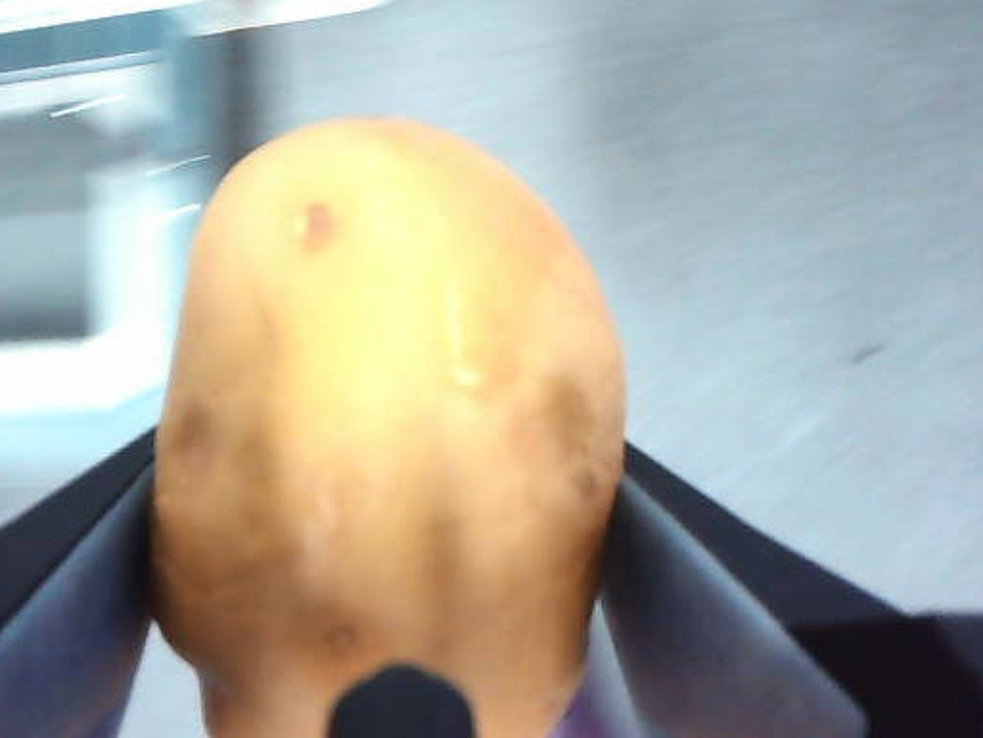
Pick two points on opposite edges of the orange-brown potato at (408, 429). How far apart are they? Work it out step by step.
Physical span ~ 5.5 cm
Edges: (160, 429), (621, 429)
Span in the image = 621 - 160 = 461 px
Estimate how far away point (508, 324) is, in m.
0.090
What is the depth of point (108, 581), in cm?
9.8
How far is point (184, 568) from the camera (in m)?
0.095
